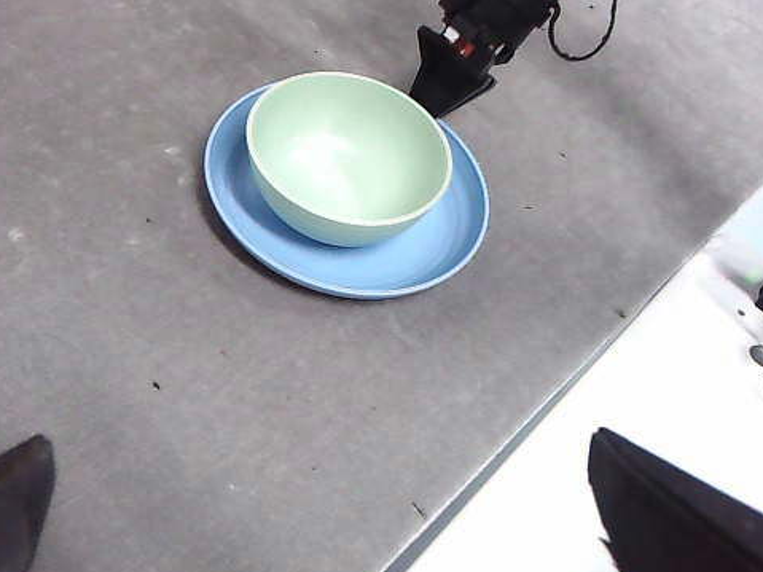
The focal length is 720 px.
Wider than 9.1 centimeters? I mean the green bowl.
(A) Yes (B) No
(A) Yes
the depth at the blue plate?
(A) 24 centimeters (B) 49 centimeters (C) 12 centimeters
(B) 49 centimeters
